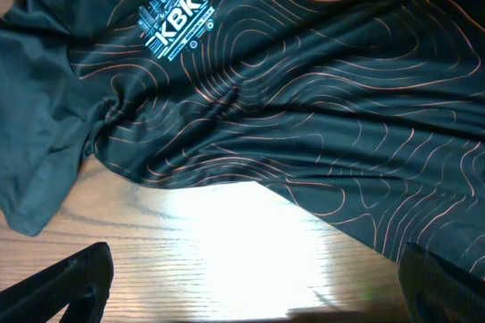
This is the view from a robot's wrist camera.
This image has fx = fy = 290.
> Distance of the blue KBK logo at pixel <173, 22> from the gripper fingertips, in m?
0.245 metres
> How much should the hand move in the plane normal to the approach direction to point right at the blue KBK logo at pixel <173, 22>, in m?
left by 0.075 metres and up by 0.075 metres
